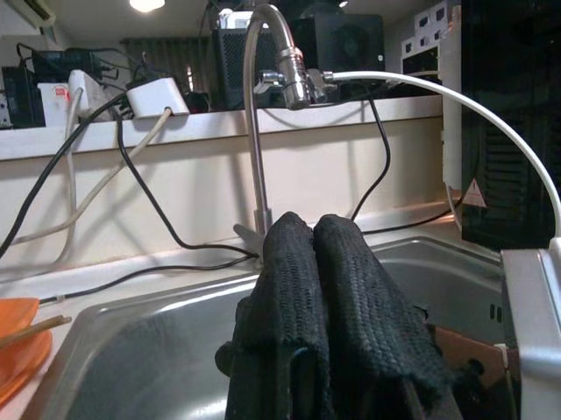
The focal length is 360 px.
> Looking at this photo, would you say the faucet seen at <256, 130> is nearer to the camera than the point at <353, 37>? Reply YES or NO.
YES
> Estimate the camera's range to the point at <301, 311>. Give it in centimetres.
6.0 cm
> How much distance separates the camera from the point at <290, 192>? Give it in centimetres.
61.1 cm
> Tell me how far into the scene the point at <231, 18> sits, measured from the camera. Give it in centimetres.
60.0 cm
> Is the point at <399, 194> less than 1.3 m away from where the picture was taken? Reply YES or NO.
YES
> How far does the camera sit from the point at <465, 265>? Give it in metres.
0.496 m
